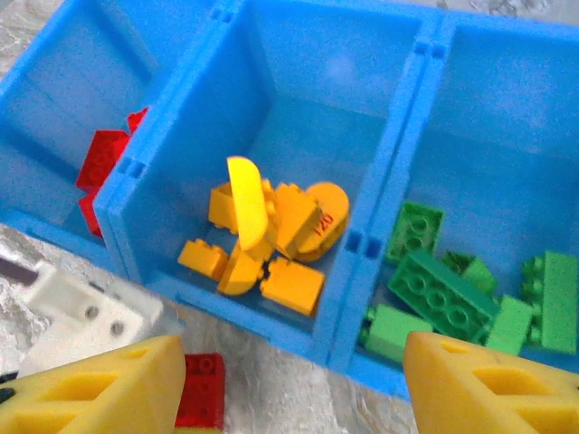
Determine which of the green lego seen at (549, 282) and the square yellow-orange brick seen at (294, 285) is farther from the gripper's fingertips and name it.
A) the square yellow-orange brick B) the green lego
B

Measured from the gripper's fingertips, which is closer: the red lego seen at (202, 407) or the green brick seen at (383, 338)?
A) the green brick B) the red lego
A

